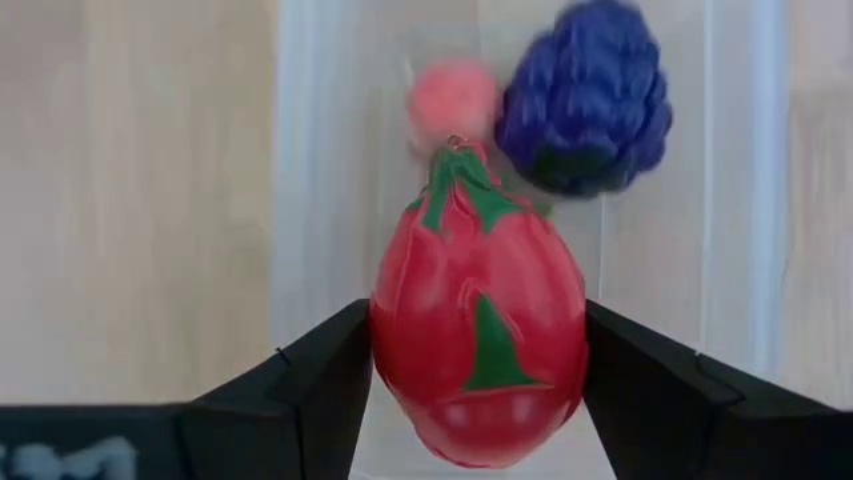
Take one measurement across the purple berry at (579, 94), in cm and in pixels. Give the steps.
Actual size ≈ 4.5 cm
Edge pixels: (513, 76), (672, 120)
Size in the image = sqrt((672 - 513)^2 + (120 - 76)^2) = 165 px
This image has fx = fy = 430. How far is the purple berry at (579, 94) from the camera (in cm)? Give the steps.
Depth = focal length * actual size / size in the image = 430 * 4.5 / 165 = 11.7 cm
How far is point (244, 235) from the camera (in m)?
0.152
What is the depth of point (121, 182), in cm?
15.1
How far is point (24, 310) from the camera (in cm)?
14.9
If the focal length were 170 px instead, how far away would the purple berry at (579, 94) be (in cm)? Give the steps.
Depth = focal length * actual size / size in the image = 170 * 4.5 / 165 = 4.6 cm
